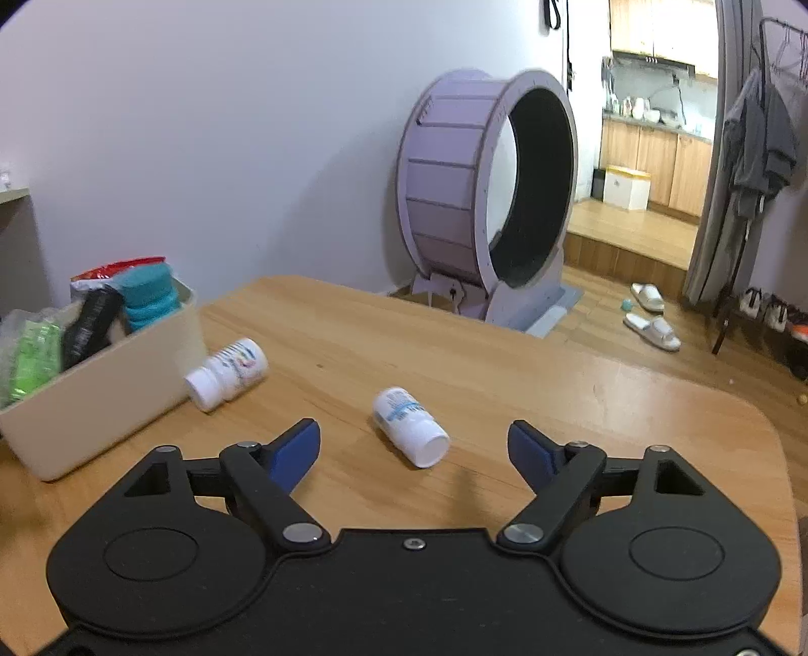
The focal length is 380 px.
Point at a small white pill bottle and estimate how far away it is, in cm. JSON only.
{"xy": [399, 415], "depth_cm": 20.7}
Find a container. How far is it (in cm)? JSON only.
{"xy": [237, 367], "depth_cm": 24.6}
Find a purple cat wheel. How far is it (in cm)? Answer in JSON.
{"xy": [453, 130], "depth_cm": 91.0}
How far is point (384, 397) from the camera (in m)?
0.221
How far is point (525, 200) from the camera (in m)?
1.554
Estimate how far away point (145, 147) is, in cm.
58.2
